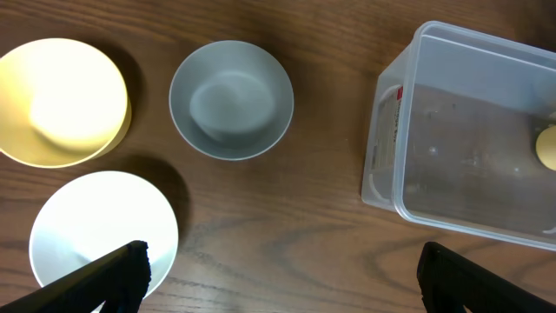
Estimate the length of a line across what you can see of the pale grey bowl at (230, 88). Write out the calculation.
Actual size ≈ 12.1 cm
Edges: (169, 100), (293, 100)
Apparent size = 293 - 169 = 124 px
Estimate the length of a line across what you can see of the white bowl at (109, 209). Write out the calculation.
Actual size ≈ 12.0 cm
Edges: (34, 224), (177, 238)
Apparent size = sqrt((177 - 34)^2 + (238 - 224)^2) = 144 px
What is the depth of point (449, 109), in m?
0.358
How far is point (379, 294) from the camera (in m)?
0.319
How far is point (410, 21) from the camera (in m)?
0.367
